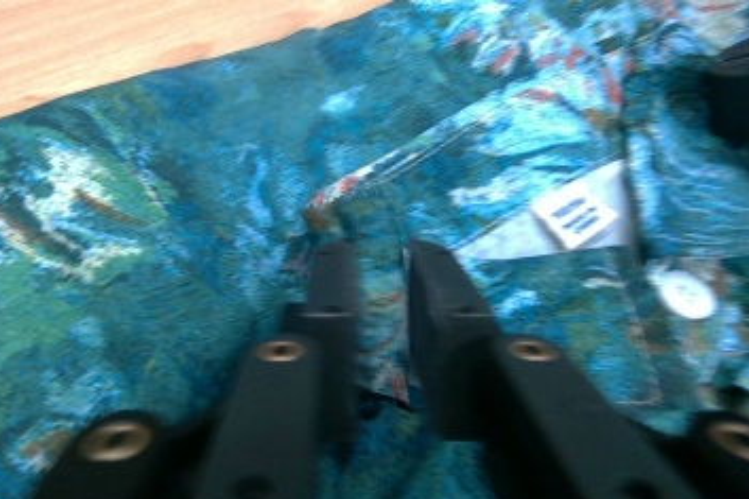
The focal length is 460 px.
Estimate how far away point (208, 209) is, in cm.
9.8
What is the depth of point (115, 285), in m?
0.09
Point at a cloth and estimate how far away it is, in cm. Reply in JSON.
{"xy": [109, 228], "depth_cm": 9.0}
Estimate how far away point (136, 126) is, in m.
0.10
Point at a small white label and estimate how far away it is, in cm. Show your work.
Position in the image: (576, 215)
Opposite edges: (553, 230), (593, 195)
Size in pixels = sqrt((593 - 553)^2 + (230 - 195)^2) = 53 px
Physical size ≈ 1.4 cm
Distance from the camera = focal length * physical size / size in pixels = 460 * 1.4 / 53 = 12.2 cm
